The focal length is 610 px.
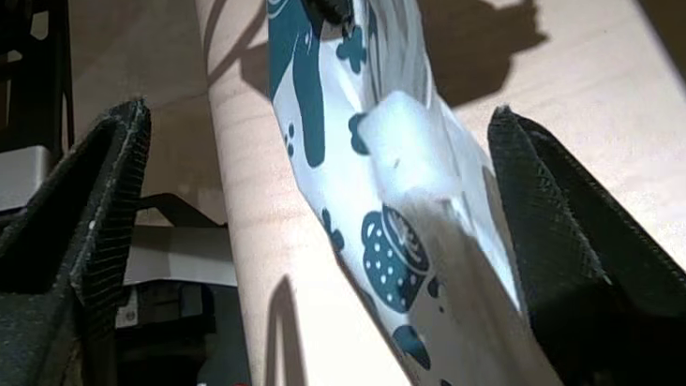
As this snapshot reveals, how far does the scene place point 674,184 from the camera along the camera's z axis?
0.26m

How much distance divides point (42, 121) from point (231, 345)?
41.7 cm

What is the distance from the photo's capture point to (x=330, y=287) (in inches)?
10.31

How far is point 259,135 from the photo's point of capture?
0.959 feet

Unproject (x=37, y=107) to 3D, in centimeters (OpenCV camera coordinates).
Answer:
(-25.6, -7.2, 48.1)

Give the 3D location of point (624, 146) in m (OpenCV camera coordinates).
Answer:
(0.115, -0.020, 0.264)

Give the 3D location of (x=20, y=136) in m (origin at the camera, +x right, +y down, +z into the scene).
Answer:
(-0.264, -0.046, 0.468)

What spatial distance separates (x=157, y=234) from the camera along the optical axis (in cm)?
84.0

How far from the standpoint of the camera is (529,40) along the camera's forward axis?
0.941 feet

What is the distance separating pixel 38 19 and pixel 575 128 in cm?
47.9

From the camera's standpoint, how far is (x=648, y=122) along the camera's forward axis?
0.27 metres

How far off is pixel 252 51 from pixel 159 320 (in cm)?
61.8

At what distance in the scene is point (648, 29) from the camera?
28.0 centimetres

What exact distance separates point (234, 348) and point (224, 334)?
1.02 inches

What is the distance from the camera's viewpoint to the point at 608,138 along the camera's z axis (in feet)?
0.87

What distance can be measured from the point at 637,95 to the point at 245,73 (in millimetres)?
179

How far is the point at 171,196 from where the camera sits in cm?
88.5

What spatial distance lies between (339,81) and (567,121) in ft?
0.51
